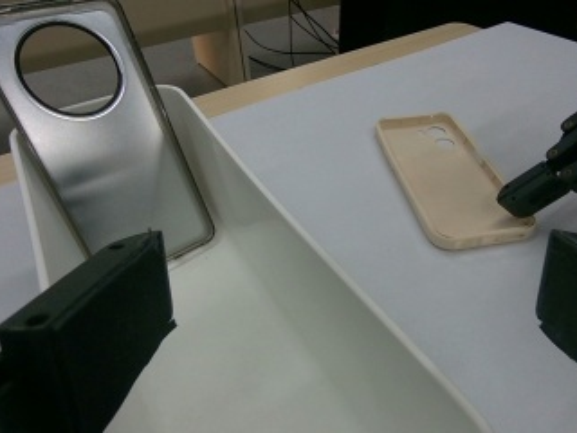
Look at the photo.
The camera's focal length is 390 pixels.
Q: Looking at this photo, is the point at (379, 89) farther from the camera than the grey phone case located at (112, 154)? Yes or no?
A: Yes
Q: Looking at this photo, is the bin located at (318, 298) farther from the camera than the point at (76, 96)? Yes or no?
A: No
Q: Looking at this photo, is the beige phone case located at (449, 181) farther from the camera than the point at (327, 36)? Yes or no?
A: No
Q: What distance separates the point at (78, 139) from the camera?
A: 24.1 cm
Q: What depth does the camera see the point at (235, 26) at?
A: 165.1 cm
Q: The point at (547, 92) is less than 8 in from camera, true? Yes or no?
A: No
